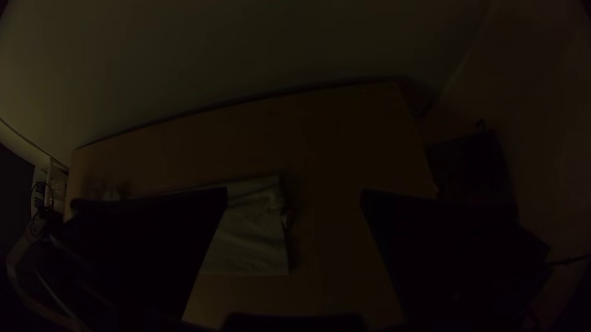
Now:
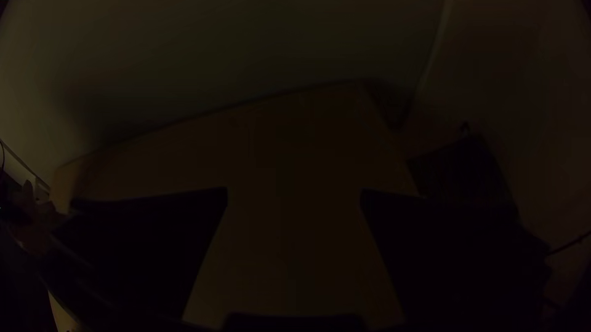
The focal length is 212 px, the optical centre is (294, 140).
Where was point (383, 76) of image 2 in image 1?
[415, 75]
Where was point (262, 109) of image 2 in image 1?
[301, 102]
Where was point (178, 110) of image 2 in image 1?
[212, 96]
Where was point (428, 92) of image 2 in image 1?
[453, 91]
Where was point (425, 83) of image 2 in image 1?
[452, 84]
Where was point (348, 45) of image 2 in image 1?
[389, 46]
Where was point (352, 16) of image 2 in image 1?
[399, 19]
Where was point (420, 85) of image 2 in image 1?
[447, 84]
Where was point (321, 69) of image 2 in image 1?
[360, 65]
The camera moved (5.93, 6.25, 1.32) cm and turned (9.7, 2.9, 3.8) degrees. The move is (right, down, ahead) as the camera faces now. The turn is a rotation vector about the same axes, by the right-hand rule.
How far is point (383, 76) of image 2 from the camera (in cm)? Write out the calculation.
In image 1: (415, 75)
Lens distortion: too large to triangulate
Depth by eye ≈ 54.1 cm
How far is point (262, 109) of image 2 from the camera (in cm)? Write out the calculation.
In image 1: (301, 102)
Lens distortion: small
With the camera's turn undone = (301, 102) rotated by (-9.7, -2.9, -3.8) degrees = (289, 138)
Disparity in y = 138 − 109 = 29 px
Pixels from centre = 138 − 140 = -2 px
Depth = (focal length × move down − pixels from centre × move ahead) / disparity = (212 × 6.25 − (-2) × 1.32) / 29 = (1325 − (-2.64)) / 29 = 1327.64 / 29 = 45.8 cm
